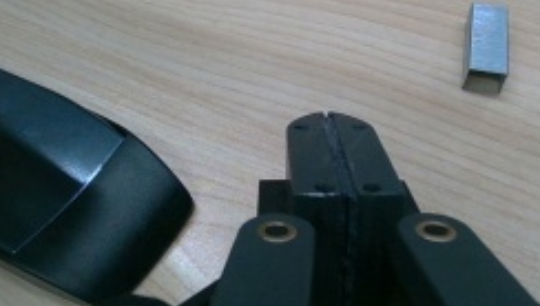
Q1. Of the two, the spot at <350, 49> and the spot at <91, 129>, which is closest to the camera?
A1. the spot at <91, 129>

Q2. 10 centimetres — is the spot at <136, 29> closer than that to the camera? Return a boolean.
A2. false

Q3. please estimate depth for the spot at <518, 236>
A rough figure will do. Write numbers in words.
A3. thirteen centimetres

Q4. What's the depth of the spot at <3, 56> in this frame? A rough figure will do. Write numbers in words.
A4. nineteen centimetres

